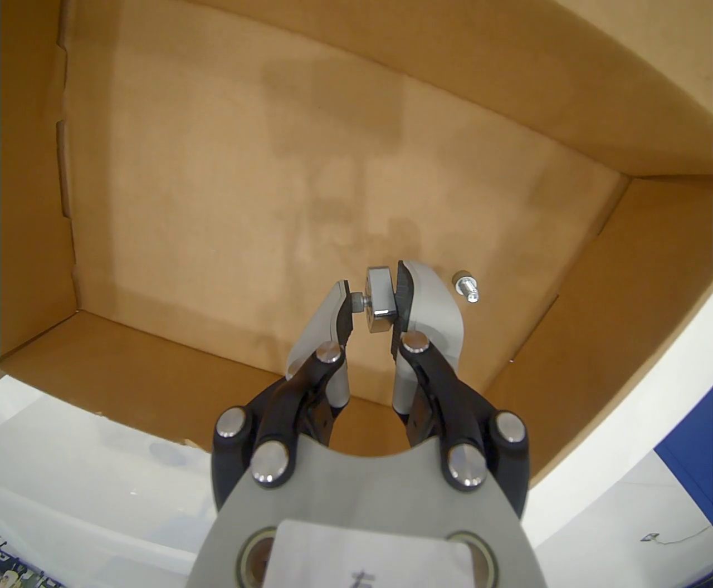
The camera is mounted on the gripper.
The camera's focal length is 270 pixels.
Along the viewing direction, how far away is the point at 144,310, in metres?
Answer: 0.175 m
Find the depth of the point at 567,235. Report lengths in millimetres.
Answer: 148 mm
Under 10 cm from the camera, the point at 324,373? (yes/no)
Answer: Yes
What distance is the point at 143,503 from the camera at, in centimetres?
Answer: 30.6 cm
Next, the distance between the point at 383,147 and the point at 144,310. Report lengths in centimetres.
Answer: 18.8 cm
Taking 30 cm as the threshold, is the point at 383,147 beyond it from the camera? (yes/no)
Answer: No
